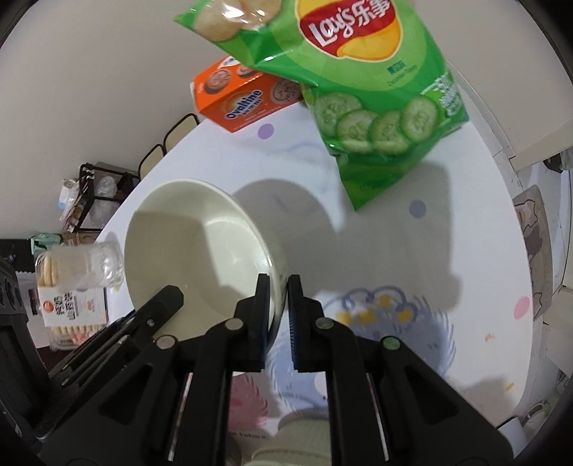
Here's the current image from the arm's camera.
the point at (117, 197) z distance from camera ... 31.9 inches
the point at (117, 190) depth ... 32.5 inches
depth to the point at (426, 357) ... 5.4 inches
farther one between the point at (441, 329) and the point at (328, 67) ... The point at (441, 329)
